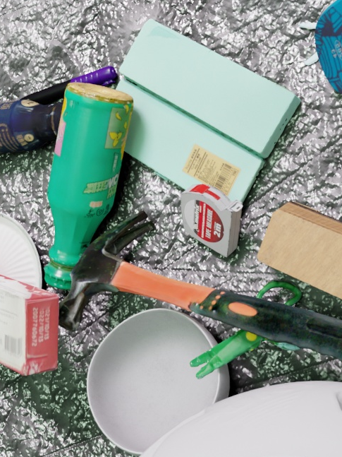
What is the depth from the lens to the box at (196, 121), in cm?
64.4
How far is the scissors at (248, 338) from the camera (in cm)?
58.0
